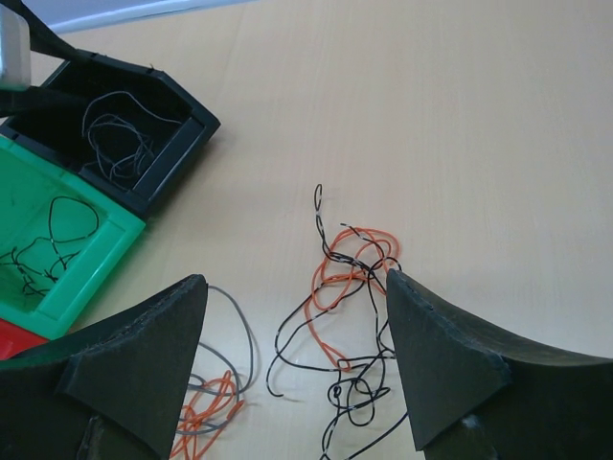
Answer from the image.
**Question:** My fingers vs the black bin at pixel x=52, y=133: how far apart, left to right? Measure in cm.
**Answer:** left by 26.8 cm

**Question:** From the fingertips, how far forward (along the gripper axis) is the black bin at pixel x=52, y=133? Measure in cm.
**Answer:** about 25.9 cm

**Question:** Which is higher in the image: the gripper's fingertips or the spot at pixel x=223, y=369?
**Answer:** the gripper's fingertips

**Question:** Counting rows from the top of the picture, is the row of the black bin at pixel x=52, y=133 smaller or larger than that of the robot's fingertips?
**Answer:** smaller

